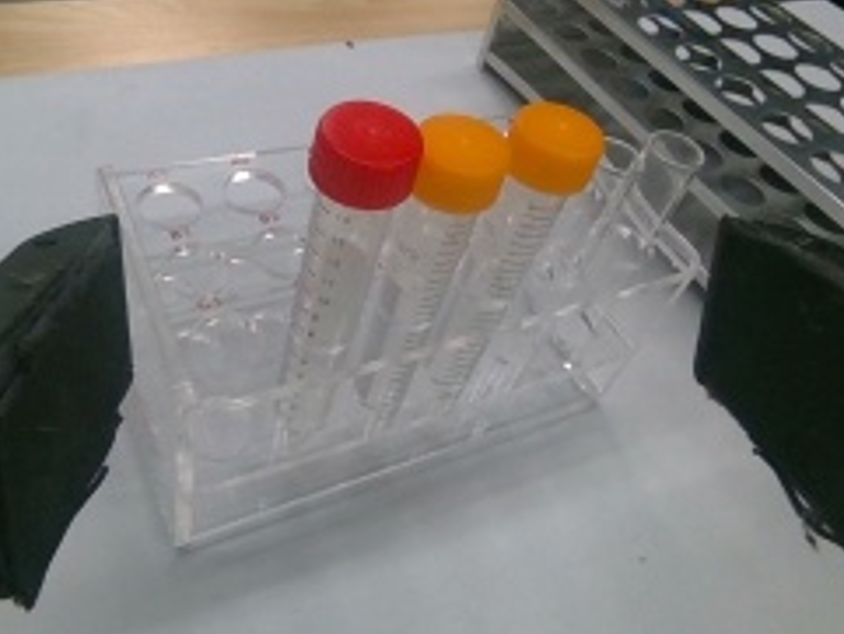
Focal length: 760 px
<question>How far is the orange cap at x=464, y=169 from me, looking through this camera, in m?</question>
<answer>Approx. 0.15 m.</answer>
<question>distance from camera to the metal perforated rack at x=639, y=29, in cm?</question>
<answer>Approx. 31 cm.</answer>
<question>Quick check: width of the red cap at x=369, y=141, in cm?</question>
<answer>Approx. 2 cm.</answer>
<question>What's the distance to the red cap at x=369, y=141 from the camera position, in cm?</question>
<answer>Approx. 14 cm.</answer>
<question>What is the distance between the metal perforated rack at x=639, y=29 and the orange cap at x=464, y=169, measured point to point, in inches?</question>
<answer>Approx. 8 in.</answer>
